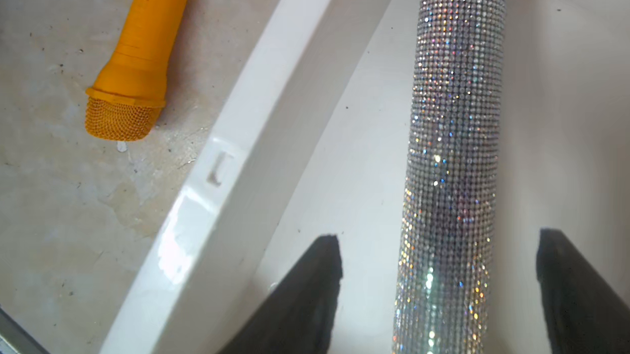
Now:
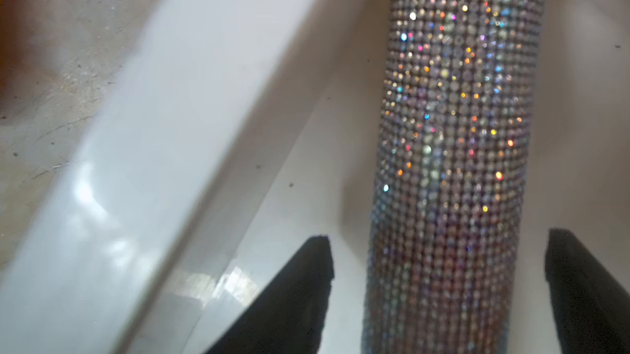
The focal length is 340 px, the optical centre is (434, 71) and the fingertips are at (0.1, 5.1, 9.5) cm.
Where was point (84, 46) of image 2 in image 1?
[217, 72]
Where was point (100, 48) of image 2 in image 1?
[226, 73]
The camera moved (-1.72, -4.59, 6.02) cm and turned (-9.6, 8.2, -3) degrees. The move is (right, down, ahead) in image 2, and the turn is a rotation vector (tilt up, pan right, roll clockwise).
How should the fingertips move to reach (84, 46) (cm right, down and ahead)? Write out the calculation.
Match in image 1: (217, 72)
Lens distortion: small
Corrected for the turn = (217, 72) rotated by (9.6, -8.2, 3) degrees = (138, -3)
Parallax in x = 138 − 84 = 54 px
Pixels from centre = 138 − 434 = -296 px
Depth = (focal length × move right − pixels from centre × move ahead) / parallax = (340 × (-1.72) − (-296) × 6.02) / 54 = (-584.8 − (-1781.92)) / 54 = 1197.12 / 54 = 22.2 cm
Right of the camera ≈ -23.0 cm
Down from the camera ≈ -1.6 cm
From the fingertips = (right, down, depth) − fingertips = (-23.0, -1.6, 22.2) − (0.1, 5.1, 9.5) = (-23.1, -6.7, 12.7) cm
Between the fingers? no
